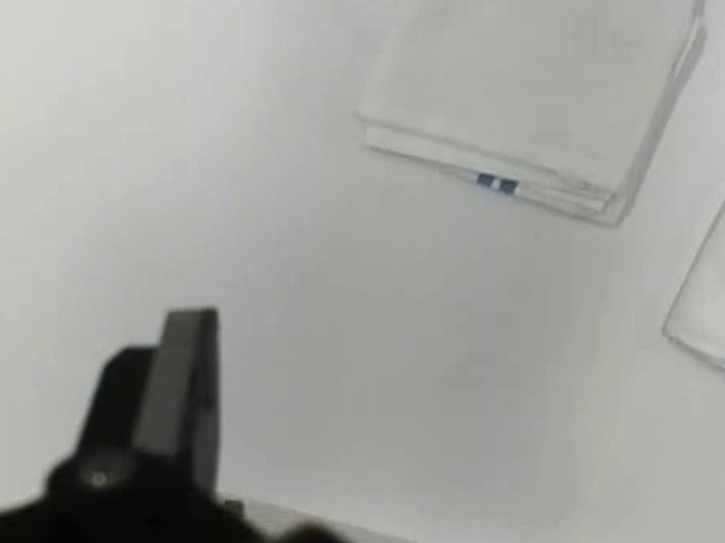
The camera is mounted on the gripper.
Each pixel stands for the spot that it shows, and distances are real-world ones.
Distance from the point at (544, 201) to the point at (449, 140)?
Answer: around 7.2 cm
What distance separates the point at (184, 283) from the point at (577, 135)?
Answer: around 27.5 cm
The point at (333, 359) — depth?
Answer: around 79.8 cm
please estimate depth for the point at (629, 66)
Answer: around 70.2 cm
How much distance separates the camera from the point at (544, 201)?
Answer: around 74.2 cm
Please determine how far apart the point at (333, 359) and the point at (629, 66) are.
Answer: around 27.1 cm
